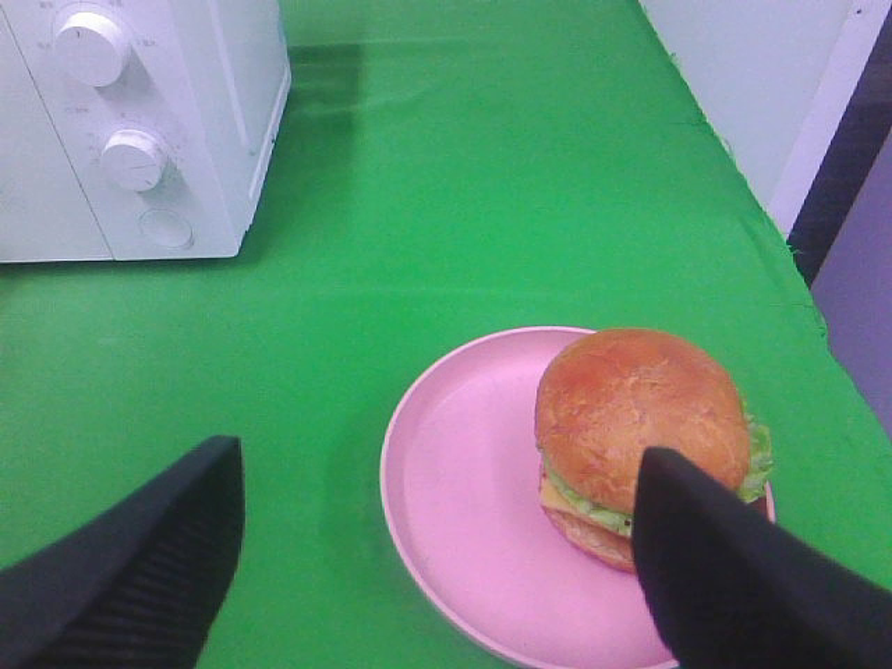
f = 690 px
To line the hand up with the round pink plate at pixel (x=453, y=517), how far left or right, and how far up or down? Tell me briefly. Adjust 0.8 cm right and 16.9 cm down.
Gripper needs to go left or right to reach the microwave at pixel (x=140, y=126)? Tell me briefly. Left, judging by the image.
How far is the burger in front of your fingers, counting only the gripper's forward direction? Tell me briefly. That'd be 17.7 cm.
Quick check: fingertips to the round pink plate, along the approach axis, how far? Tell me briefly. I'd say 21.3 cm.
